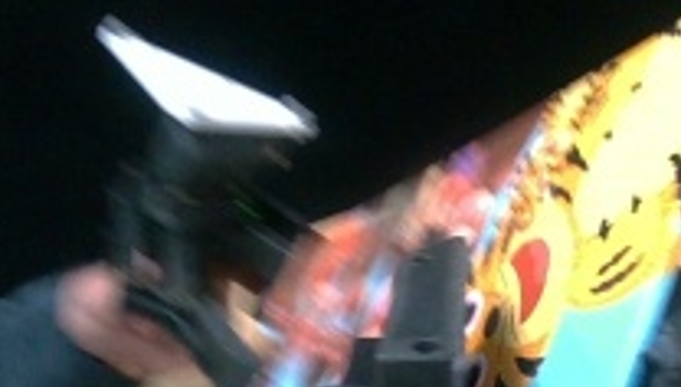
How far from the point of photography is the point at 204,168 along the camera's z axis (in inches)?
12.94

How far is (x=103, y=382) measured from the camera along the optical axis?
402 millimetres

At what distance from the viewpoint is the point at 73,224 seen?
1.063 m

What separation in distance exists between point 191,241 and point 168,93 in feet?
0.216

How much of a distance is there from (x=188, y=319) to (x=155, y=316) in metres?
0.023

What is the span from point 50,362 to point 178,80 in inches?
6.86

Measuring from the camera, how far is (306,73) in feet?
3.476

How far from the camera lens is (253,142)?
331mm

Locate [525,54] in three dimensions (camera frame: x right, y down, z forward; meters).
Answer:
(0.298, -0.222, 1.135)

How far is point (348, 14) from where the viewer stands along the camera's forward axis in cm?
104.3

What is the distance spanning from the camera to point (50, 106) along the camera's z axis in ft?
3.267

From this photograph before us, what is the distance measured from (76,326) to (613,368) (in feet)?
1.166

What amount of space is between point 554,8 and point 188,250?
3.075ft

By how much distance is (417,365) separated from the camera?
0.076 meters

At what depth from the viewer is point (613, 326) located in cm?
8.3

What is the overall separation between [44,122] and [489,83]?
2.077 ft

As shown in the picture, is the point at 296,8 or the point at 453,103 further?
the point at 453,103

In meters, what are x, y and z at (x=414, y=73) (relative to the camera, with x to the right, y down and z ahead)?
(0.116, -0.179, 1.102)

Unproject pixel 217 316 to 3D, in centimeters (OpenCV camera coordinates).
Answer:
(-5.3, 5.5, 32.5)
